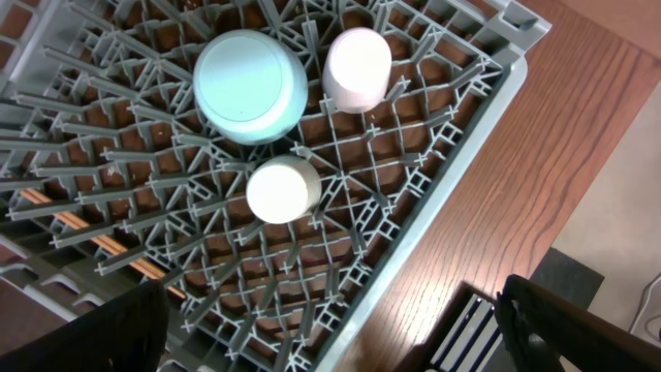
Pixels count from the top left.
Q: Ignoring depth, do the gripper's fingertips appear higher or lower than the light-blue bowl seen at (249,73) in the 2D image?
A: In the 2D image, the gripper's fingertips appear lower than the light-blue bowl seen at (249,73).
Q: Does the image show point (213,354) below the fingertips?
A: Yes.
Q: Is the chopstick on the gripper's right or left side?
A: Going by the photo, left.
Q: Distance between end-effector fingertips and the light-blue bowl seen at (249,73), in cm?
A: 27.4cm in a straight line.
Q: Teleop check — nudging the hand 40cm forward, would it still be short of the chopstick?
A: No.
